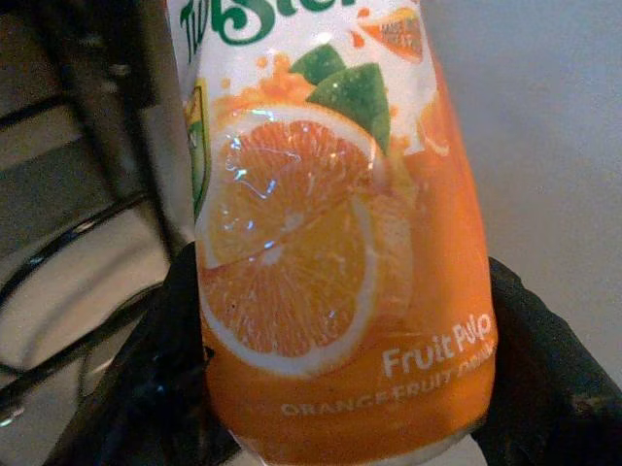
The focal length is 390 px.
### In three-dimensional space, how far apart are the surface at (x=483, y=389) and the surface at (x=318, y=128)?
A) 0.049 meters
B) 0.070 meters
A)

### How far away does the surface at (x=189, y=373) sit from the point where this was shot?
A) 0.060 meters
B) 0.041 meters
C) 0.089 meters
A)

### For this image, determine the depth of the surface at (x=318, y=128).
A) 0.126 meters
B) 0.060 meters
B)

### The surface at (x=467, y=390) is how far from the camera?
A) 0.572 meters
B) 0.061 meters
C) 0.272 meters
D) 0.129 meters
B)

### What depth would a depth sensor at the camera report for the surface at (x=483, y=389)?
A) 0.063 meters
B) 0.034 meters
A)

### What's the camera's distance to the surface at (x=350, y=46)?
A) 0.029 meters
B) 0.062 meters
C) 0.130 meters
B)

